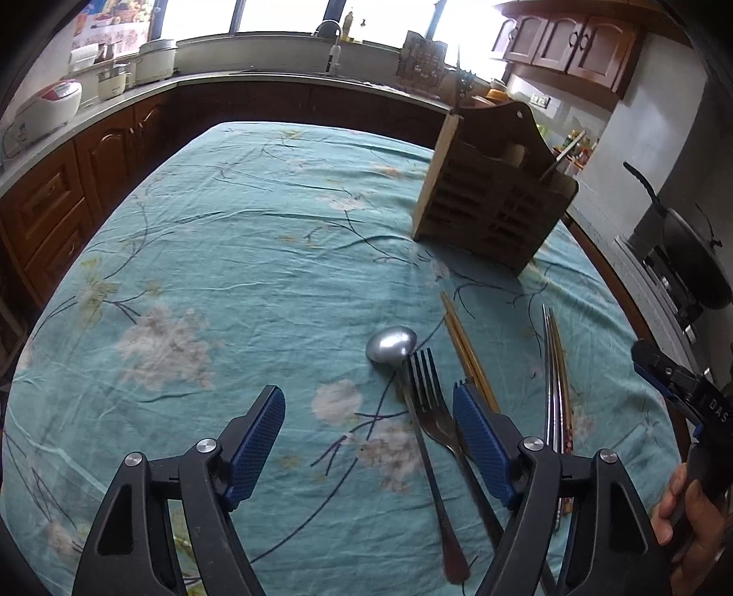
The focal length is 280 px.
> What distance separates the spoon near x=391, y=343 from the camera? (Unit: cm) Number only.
19.0
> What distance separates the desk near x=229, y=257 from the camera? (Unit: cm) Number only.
21.3
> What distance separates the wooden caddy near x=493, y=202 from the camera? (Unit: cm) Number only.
24.8
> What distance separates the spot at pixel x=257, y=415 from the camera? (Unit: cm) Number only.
8.6
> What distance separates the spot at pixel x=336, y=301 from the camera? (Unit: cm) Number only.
21.2
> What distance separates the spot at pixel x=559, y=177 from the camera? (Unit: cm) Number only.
24.0
